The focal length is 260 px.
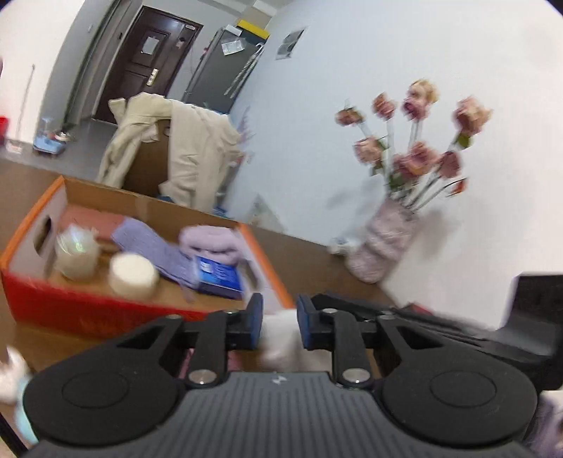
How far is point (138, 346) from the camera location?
73 millimetres

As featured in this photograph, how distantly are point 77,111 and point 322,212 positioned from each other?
12.304 ft

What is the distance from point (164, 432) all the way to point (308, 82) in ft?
5.54

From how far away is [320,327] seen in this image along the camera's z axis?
98 millimetres

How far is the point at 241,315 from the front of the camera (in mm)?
101

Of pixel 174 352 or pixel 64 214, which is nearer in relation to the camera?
pixel 174 352

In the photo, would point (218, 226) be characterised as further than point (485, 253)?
No

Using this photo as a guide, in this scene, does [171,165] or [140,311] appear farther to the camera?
[171,165]

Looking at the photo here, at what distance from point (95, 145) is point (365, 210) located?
10.262 feet

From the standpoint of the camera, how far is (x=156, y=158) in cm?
92.6

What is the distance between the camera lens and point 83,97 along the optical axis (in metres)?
2.52

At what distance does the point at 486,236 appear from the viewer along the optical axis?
510 mm

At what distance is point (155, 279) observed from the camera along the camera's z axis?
0.30 m

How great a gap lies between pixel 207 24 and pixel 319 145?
12.665ft

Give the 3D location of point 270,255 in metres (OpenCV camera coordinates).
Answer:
(-0.021, 0.044, 0.582)

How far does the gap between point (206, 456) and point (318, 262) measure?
0.65 meters

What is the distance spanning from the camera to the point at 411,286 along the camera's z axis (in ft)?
2.20

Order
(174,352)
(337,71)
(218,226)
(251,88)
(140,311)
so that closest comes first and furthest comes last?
(174,352) < (140,311) < (218,226) < (337,71) < (251,88)

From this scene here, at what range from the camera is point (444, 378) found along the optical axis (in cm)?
5.0

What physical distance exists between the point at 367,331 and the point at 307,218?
3.478 ft

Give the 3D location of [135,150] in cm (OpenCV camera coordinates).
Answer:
(-55.4, -32.3, 85.7)

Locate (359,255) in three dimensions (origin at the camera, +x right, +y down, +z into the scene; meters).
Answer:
(0.223, 0.058, 0.716)

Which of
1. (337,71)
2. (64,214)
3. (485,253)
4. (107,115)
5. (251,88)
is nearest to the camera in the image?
(64,214)
